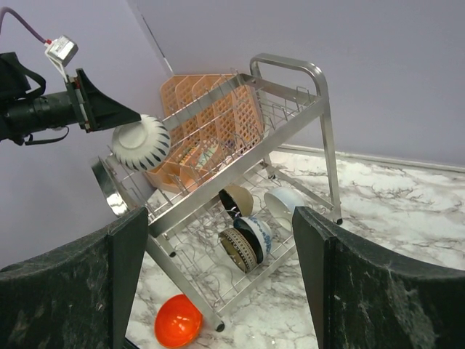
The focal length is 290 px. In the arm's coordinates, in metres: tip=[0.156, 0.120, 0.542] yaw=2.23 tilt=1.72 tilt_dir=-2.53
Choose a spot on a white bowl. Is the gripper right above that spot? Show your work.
White bowl: at (141, 143)
Spot straight below the gripper: below the picture
Offset right in the picture ≈ -0.193 m
Offset up in the picture ≈ 0.310 m
Picture right, in the arm's axes = (cos(yaw), sin(yaw)) = (cos(2.23), sin(2.23)) = (-0.612, 0.790)
Picture up, in the arm's axes = (-sin(yaw), cos(yaw)) = (-0.790, -0.612)
Move = offset right × picture right + offset up × picture up = -0.193 × (-0.612, 0.790) + 0.310 × (-0.790, -0.612) = (-0.127, -0.342) m
Target = tip + move = (0.156, 0.120) + (-0.127, -0.342) = (0.029, -0.222) m
Distance to move = √((-0.127)² + (-0.342)²) = 0.365 m
Lined up (within 0.02 m)? 0.365 ≥ 0.02, so no
